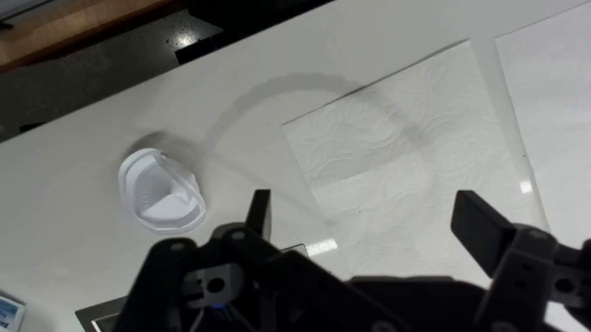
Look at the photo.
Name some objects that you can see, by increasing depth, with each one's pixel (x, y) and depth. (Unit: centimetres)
white paper towel: [546, 64], 28.3 cm
white paper towel: [385, 163], 31.6 cm
crumpled white plastic cup: [158, 192], 33.6 cm
small blue white box: [12, 312], 39.9 cm

